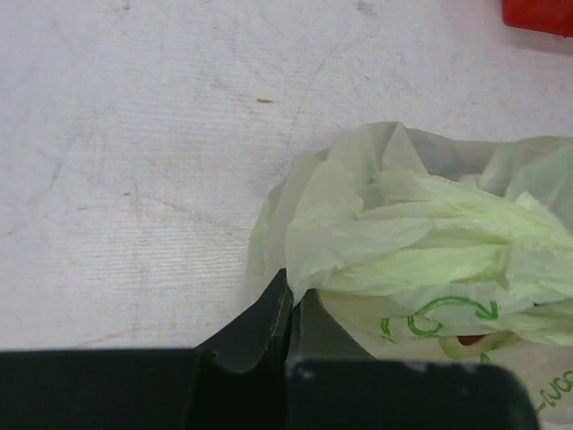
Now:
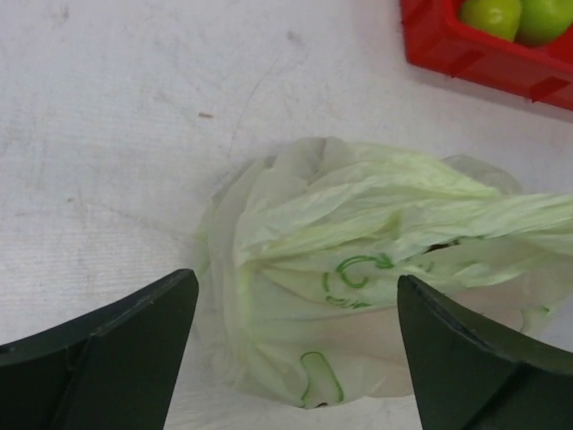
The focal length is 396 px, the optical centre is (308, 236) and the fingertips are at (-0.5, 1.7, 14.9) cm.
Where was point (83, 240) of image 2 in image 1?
[138, 234]
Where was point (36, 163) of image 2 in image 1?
[97, 158]
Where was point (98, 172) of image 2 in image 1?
[154, 165]
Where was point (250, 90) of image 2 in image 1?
[314, 70]
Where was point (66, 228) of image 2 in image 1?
[123, 222]
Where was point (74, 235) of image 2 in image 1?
[130, 229]
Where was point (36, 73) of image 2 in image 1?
[98, 68]
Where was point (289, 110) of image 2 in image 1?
[357, 90]
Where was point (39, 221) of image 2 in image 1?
[98, 215]
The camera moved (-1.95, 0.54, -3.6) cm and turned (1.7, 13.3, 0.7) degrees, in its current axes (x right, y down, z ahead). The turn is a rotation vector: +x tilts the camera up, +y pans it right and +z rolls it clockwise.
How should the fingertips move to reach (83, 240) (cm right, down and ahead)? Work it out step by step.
Match in image 1: (138, 234)
Lens distortion: small
With the camera's turn undone = (138, 234) rotated by (-1.7, -13.3, -0.7) degrees = (15, 249)
Disparity in x = 15 - 83 = -68 px
Pixels from centre = 15 - 308 = -293 px
Depth = (focal length × move right - pixels from centre × move ahead) / disparity = (396 × (-1.95) - (-293) × (-3.6)) / (-68) = (-772.2 - 1054.8) / (-68) = -1827 / (-68) = 26.9 cm
Right of the camera ≈ -15.5 cm
Down from the camera ≈ 0.3 cm
Offset = (right, down, depth) - fingertips = (-15.5, 0.3, 26.9) - (-0.5, 1.7, 14.9) = (-15.0, -1.4, 12.0) cm
Would closing now pinch that exact spot? no
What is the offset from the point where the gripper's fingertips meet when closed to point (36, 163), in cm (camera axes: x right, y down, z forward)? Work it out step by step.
Match in image 1: (97, 158)
Lens distortion: small
With the camera's turn undone = (97, 158) rotated by (-1.7, -13.3, -0.7) degrees = (-40, 161)
Disparity in x = -40 - 36 = -76 px
Pixels from centre = -40 - 308 = -348 px
Depth = (focal length × move right - pixels from centre × move ahead) / disparity = (396 × (-1.95) - (-348) × (-3.6)) / (-76) = (-772.2 - 1252.8) / (-76) = -2025 / (-76) = 26.6 cm
Right of the camera ≈ -18.6 cm
Down from the camera ≈ -4.9 cm
Offset = (right, down, depth) - fingertips = (-18.6, -4.9, 26.6) - (-0.5, 1.7, 14.9) = (-18.1, -6.6, 11.7) cm
Would closing now pinch that exact spot? no
